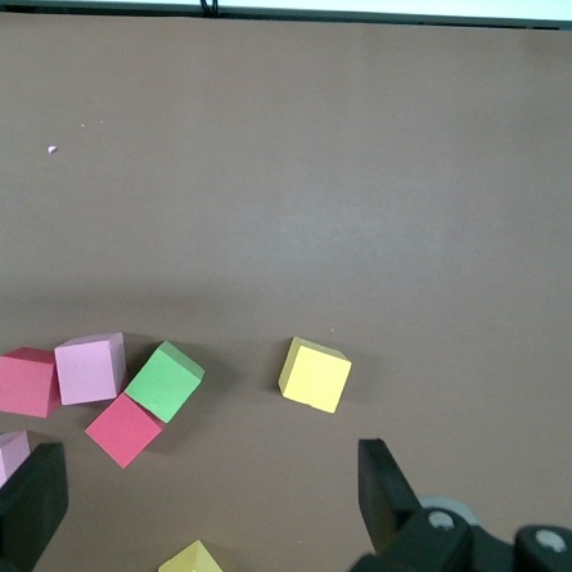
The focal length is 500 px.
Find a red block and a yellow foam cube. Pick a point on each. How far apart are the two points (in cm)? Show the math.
Red block: at (124, 429), depth ≈ 53.1 cm
Yellow foam cube: at (315, 369), depth ≈ 52.5 cm
Difference in the image plane ≈ 21.4 cm
Depth difference = 53.1 − 52.5 = 0.6 cm
Distance = √(difference in the image plane² + depth difference²) = √(21.4² + 0.6²) = 21.4 cm
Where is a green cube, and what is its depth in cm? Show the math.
Pixel: (167, 379)
Opposite edges: (145, 407), (186, 356)
Apparent span = √((186 − 145)² + (407 − 356)²) = 65 px
Real span ≈ 7.0 cm
Depth = focal length × real span / apparent span = 500 × 7.0 / 65 = 53.8 cm
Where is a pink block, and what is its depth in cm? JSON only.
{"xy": [27, 388], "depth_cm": 53.2}
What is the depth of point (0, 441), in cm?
56.2
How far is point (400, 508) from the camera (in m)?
0.114
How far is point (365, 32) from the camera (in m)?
0.582
